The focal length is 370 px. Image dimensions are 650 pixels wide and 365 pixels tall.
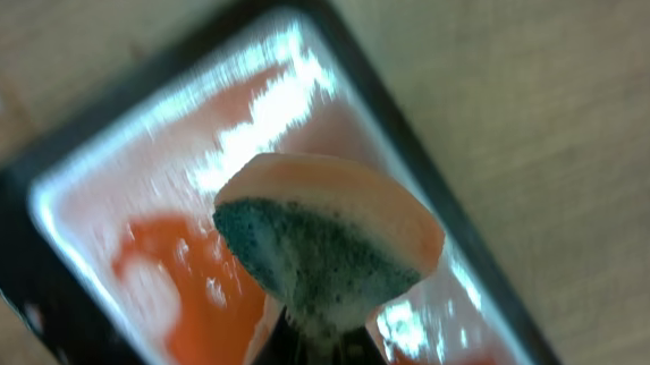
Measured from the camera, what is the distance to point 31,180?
17.5 cm

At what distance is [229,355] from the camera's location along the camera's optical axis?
0.663ft

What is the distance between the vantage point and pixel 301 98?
0.181m

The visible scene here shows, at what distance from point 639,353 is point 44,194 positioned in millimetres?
334

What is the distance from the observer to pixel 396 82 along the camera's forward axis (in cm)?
18.7

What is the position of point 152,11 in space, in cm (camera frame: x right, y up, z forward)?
(-8.7, 8.6, 18.2)

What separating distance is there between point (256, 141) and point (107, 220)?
8.9 cm

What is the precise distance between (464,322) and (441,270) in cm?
3.3

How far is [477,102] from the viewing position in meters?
0.190

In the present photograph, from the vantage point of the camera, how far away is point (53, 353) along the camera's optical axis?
0.161 metres

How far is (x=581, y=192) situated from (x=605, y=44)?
76mm

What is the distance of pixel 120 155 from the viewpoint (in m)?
0.183

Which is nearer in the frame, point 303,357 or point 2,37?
point 303,357

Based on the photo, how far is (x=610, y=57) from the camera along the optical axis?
18.8 cm

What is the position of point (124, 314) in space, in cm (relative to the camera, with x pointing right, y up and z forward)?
(-10.8, -7.1, 19.4)

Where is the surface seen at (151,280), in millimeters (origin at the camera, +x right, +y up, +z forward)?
(-92, -52, 193)

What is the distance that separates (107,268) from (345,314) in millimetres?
166

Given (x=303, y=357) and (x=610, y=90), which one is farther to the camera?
(x=610, y=90)

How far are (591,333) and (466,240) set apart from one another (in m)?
0.094

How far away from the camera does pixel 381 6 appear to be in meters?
0.182
